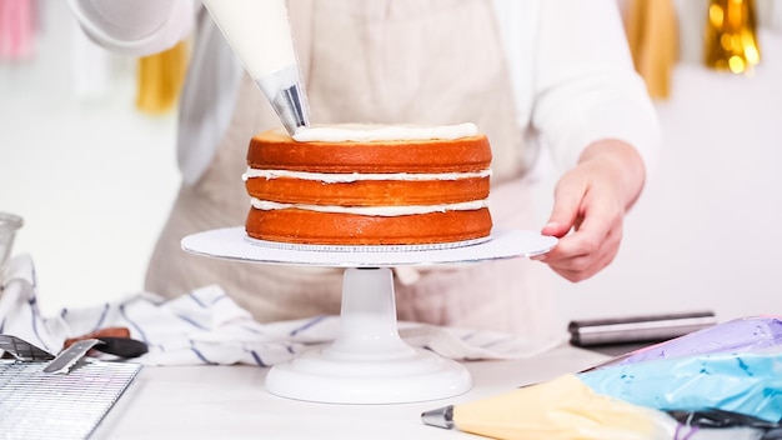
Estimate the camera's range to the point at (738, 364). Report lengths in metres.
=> Estimated at 1.32 meters.
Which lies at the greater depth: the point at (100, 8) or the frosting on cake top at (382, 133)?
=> The point at (100, 8) is the more distant one.
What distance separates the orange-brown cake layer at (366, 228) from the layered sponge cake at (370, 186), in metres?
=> roughly 0.03 meters
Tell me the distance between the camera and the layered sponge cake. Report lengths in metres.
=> Roughly 1.51 meters.
